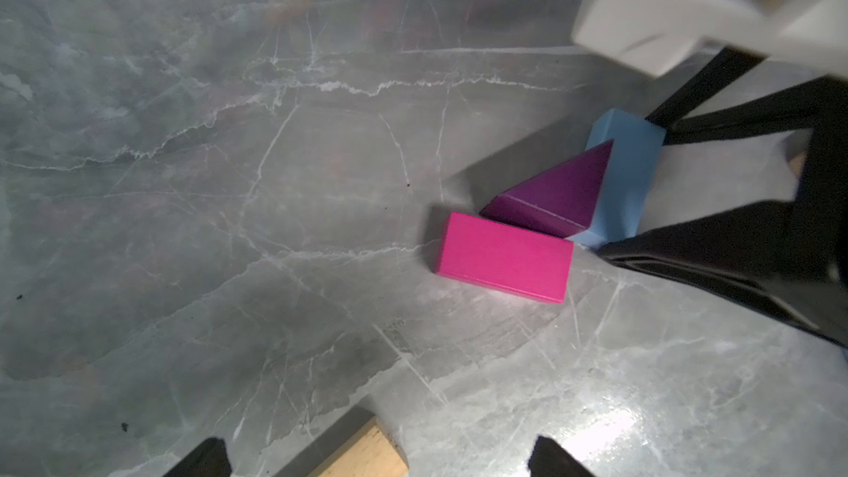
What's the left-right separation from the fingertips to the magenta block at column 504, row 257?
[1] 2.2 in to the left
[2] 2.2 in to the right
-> 2
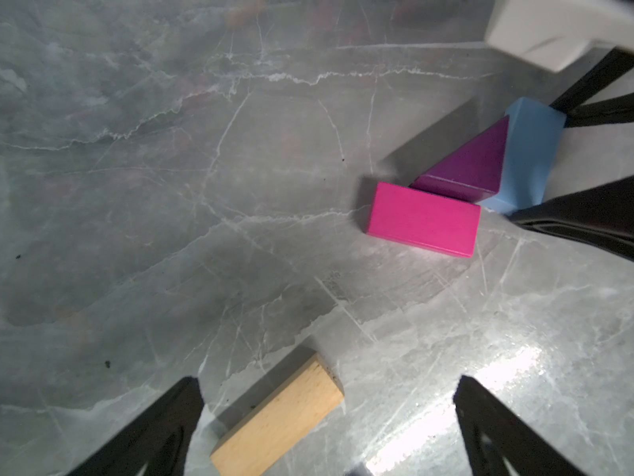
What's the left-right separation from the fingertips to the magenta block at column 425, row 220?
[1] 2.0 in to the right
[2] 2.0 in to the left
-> 1
